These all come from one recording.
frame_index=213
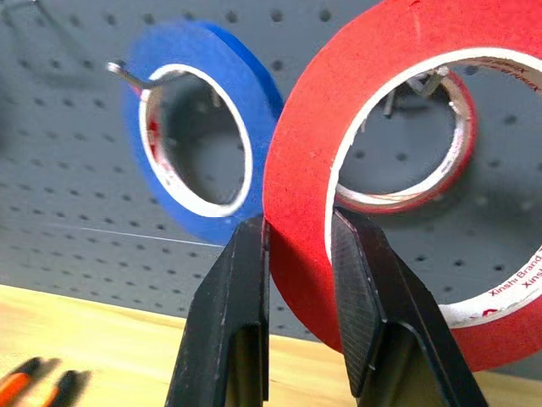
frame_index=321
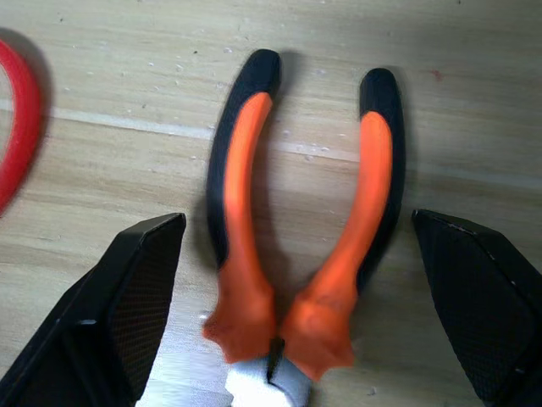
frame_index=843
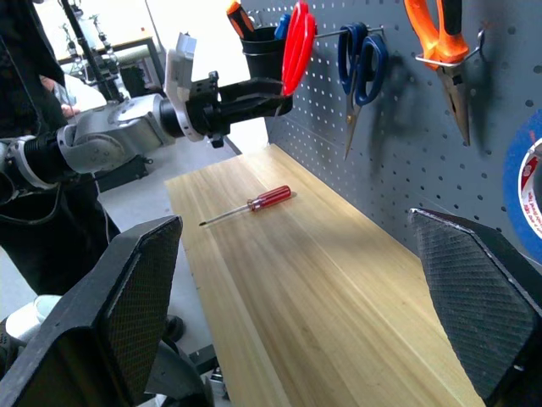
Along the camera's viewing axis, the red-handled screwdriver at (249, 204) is 61.7 cm out.
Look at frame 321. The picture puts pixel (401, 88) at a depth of 11.1 cm.
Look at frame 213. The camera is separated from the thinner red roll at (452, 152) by 17.7 cm.
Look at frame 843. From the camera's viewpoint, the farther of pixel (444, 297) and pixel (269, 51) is pixel (269, 51).
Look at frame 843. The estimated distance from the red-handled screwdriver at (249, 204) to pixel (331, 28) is 31.7 cm.
